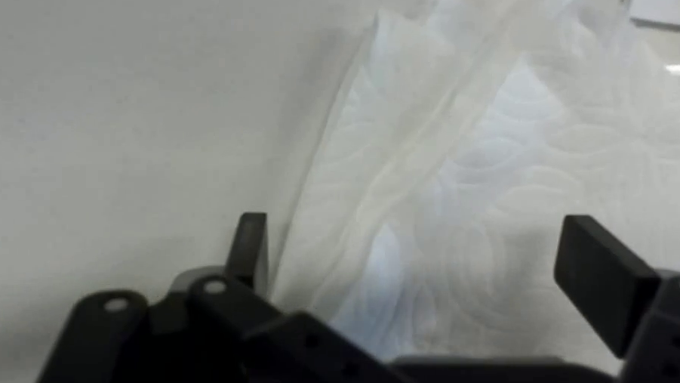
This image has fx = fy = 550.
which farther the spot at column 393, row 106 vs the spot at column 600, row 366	The spot at column 600, row 366
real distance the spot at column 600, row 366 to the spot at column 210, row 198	15.4 centimetres
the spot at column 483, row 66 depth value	17.6 centimetres
